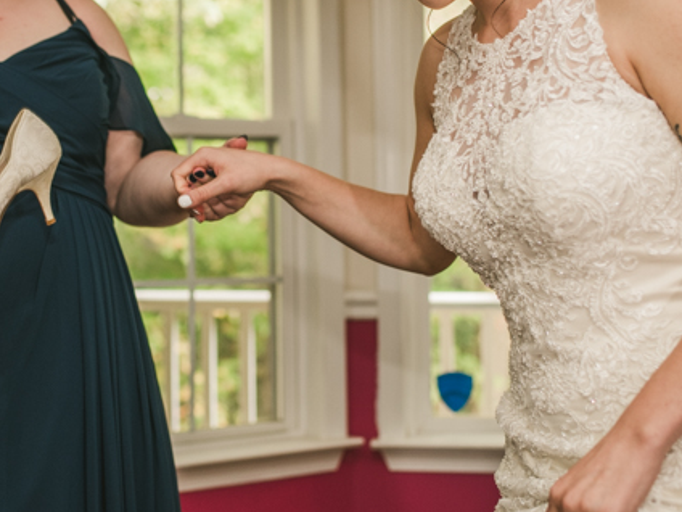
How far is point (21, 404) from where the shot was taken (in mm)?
1198

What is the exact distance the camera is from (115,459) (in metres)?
1.25

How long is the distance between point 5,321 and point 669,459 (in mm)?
870

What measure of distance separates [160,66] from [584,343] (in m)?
4.38

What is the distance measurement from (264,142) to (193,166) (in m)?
1.42

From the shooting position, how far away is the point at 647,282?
1.15m

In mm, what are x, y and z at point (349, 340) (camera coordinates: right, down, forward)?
(23, 266, 2856)

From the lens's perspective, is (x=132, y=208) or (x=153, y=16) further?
(x=153, y=16)

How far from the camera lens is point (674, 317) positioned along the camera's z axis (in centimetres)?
114

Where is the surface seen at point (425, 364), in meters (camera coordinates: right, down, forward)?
(0.26, 0.34, 2.89)

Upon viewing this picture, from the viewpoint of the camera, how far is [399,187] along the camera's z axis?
2842mm

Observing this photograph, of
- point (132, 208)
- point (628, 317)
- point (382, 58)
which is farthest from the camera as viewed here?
point (382, 58)

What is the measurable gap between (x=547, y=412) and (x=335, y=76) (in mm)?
1760

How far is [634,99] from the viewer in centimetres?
113

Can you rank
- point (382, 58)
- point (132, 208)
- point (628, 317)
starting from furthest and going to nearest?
1. point (382, 58)
2. point (132, 208)
3. point (628, 317)

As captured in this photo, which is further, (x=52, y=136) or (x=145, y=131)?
(x=145, y=131)

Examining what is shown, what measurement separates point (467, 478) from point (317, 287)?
74cm

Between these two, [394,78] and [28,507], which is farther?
[394,78]

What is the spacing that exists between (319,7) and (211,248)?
11.6 ft

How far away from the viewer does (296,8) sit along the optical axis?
2811 millimetres

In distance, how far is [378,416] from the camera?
112 inches

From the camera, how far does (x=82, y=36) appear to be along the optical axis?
1.41 metres

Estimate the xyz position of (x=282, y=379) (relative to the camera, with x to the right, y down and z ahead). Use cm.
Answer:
(-19, 39, 287)
